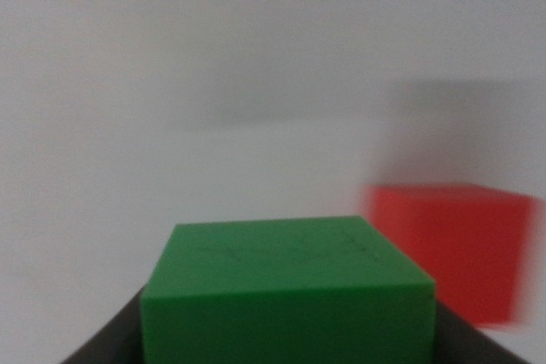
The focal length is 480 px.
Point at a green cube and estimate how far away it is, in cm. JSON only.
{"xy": [288, 301], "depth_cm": 9.0}
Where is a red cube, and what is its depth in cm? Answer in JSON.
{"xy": [459, 226], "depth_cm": 16.4}
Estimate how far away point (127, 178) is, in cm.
20.2
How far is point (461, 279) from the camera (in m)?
0.17
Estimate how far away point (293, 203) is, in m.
0.21
